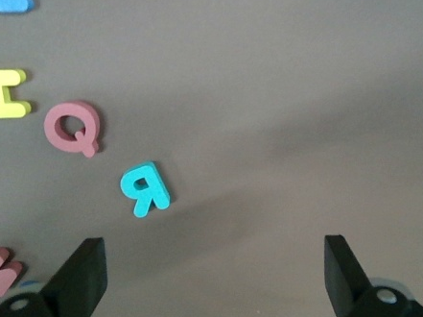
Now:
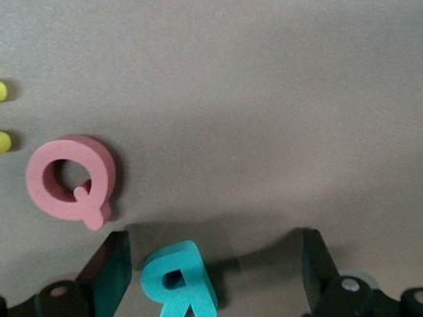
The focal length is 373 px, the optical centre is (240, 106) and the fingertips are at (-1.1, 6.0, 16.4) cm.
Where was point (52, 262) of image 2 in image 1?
[63, 182]
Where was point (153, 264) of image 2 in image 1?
[128, 175]
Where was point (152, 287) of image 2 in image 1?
[128, 189]
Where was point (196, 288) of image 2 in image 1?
[155, 188]
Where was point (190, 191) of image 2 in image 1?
[148, 130]
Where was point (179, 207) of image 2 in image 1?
[142, 140]
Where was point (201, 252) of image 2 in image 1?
[157, 167]
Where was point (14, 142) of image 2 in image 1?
[34, 107]
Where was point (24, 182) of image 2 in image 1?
[43, 130]
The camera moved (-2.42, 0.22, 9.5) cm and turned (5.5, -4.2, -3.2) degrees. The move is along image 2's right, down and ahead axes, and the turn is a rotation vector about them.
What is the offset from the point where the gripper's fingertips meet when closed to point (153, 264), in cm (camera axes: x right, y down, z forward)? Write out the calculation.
Same point in image 1: (128, 175)
Lens distortion: small
Corrected for the turn = (128, 175) rotated by (-5.5, 4.2, 3.2) degrees = (150, 205)
Parallax in y = 205 − 264 = -59 px
Pixels from centre = 205 − 106 = 99 px
Depth = (focal length × move down − pixels from centre × move ahead) ÷ parallax = (373 × 0.22 − 99 × 9.5) ÷ (-59) = (82.06 − 940.5) ÷ (-59) = -858.44 ÷ (-59) = 14.5 cm
Right of the camera = (x − centre x) × depth ÷ focal length = (153 − 240) × 14.5 ÷ 373 = -3.4 cm
Down from the camera = (y − centre y) × depth ÷ focal length = (264 − 106) × 14.5 ÷ 373 = 6.1 cm
From the fingertips = (right, down, depth) − fingertips = (-3.4, 6.1, 14.5) − (-1.1, 6.0, 16.4) = (-2.3, 0.1, -1.9) cm
Is that point where the fingertips would close? maybe
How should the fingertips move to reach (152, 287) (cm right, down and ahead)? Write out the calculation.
Same point in image 1: (128, 189)
Lens distortion: small
Corrected for the turn = (128, 189) rotated by (-5.5, 4.2, 3.2) degrees = (149, 220)
Parallax in y = 220 − 287 = -67 px
Pixels from centre = 220 − 106 = 114 px
Depth = (focal length × move down − pixels from centre × move ahead) ÷ parallax = (373 × 0.22 − 114 × 9.5) ÷ (-67) = (82.06 − 1083) ÷ (-67) = -1000.94 ÷ (-67) = 14.9 cm
Right of the camera = (x − centre x) × depth ÷ focal length = (152 − 240) × 14.9 ÷ 373 = -3.5 cm
Down from the camera = (y − centre y) × depth ÷ focal length = (287 − 106) × 14.9 ÷ 373 = 7.2 cm
From the fingertips = (right, down, depth) − fingertips = (-3.5, 7.2, 14.9) − (-1.1, 6.0, 16.4) = (-2.4, 1.2, -1.5) cm
Is that point where the fingertips would close? maybe
